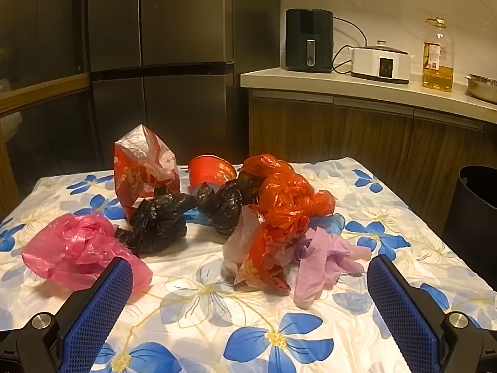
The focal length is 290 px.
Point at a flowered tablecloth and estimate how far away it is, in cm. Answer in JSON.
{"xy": [250, 366], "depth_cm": 21.2}
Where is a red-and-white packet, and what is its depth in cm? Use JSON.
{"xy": [143, 166], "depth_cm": 34.5}
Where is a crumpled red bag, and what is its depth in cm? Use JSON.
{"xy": [283, 212], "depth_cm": 26.1}
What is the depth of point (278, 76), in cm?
95.8
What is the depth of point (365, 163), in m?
0.985
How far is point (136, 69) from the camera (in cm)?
101.2
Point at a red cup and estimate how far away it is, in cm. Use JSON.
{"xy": [211, 170], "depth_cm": 44.9}
